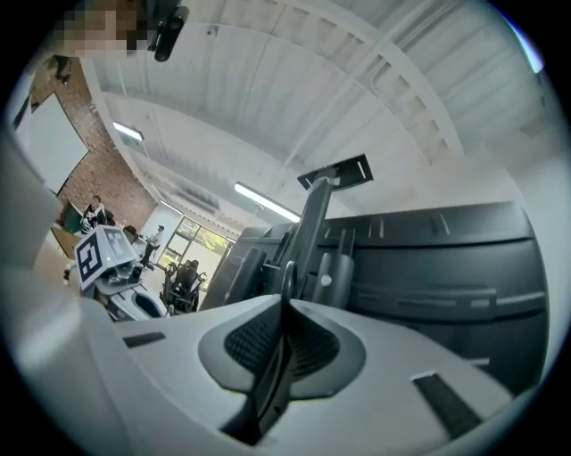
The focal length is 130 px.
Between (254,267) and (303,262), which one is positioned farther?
(254,267)

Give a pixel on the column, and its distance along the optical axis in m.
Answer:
(313,232), 0.294 m

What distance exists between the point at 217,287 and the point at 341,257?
0.66m

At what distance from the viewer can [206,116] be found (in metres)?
1.31

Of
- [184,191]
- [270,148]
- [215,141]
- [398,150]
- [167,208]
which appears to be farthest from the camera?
[167,208]

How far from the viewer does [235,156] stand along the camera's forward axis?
194.9 centimetres

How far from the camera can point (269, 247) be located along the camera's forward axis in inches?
20.84

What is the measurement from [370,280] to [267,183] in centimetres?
231.5

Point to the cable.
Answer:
(292, 269)

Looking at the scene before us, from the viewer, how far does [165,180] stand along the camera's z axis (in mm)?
3478

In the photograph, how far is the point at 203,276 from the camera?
225.8 centimetres

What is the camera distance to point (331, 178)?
1.184 feet

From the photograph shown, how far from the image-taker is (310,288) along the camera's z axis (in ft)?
0.77

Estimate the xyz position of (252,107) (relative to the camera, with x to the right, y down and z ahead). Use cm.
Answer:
(-37.6, -135.6, 119.8)

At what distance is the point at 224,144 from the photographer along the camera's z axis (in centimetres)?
178.4

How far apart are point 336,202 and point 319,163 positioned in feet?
1.98

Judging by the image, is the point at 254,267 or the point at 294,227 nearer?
the point at 254,267

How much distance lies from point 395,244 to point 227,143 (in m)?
2.28

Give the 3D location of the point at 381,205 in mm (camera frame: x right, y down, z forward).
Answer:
(1484, -339, 1811)
